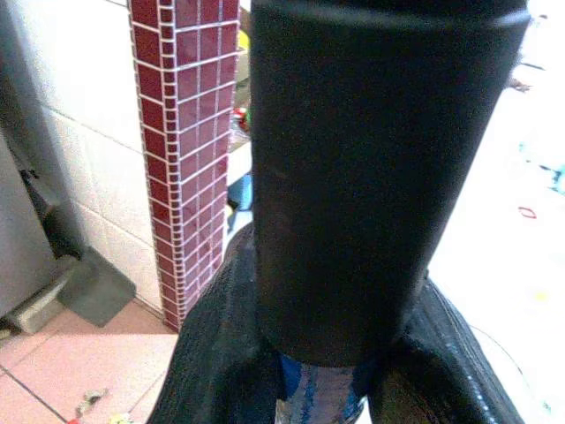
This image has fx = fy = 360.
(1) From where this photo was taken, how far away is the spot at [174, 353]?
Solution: approx. 6.0 cm
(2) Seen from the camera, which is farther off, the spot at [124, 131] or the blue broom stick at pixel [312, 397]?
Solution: the spot at [124, 131]
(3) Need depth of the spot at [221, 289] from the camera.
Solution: approx. 6.5 cm
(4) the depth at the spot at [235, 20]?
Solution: approx. 53.8 cm
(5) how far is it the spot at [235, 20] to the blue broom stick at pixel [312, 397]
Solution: approx. 57.4 cm
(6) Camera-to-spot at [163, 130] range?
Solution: approx. 53.9 cm
